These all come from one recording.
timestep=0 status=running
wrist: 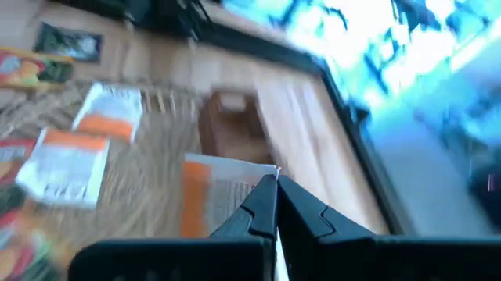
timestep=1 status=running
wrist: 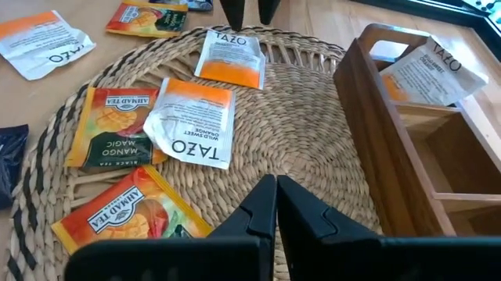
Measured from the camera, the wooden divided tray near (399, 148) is 0.18 m away.
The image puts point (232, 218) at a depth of 0.07 m.
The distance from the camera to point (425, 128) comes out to 0.23 m.
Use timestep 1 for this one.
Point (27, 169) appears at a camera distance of 0.17 m.
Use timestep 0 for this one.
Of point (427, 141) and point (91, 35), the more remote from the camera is point (427, 141).
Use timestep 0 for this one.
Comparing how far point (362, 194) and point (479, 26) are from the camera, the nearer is point (362, 194).
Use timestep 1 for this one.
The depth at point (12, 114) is 0.19 m.
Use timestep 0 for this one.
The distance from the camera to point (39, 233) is 0.22 m.
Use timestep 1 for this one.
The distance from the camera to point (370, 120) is 0.22 m.
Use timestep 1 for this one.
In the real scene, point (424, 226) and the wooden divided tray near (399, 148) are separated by 0.05 m, point to point.
